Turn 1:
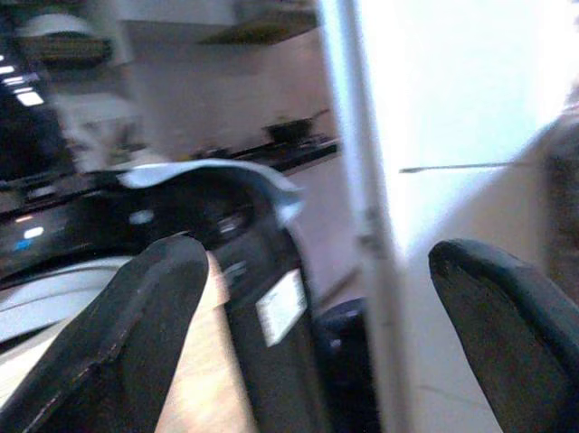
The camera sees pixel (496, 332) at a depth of 0.07 metres.
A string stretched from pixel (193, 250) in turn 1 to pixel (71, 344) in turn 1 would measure 0.04 metres.
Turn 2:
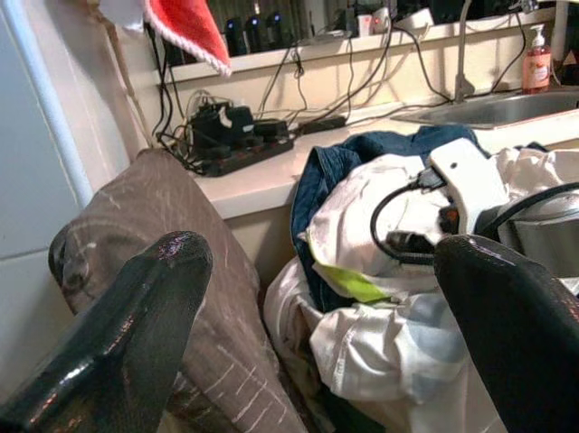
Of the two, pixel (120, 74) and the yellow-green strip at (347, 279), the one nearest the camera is the yellow-green strip at (347, 279).
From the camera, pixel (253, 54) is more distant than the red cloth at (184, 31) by 0.61 metres.
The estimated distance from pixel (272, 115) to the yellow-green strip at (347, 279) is 0.79 metres.
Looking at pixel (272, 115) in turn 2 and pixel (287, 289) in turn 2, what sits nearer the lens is pixel (287, 289) in turn 2.
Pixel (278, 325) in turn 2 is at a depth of 0.46 metres.
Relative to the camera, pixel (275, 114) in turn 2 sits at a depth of 1.07 metres.
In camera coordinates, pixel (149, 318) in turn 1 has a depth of 0.07 metres.
